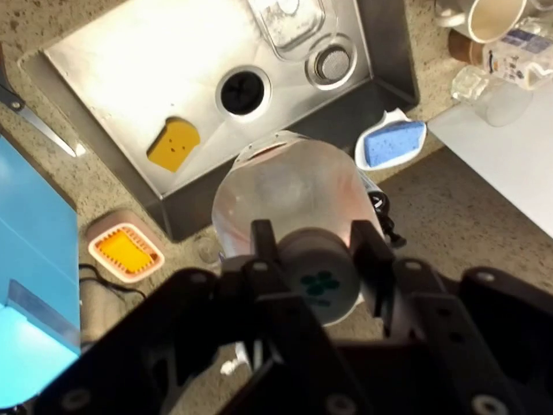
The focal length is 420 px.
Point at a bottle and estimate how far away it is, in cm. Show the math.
Position in the image: (521, 58)
Edges: (512, 82), (527, 32)
Size in the image = sqrt((527 - 512)^2 + (82 - 32)^2) = 52 px
Actual size: about 6.9 cm
Depth = focal length * actual size / size in the image = 420 * 6.9 / 52 = 55.7 cm
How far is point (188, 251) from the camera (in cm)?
77.5
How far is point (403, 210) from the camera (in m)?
0.878
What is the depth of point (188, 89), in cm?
77.4
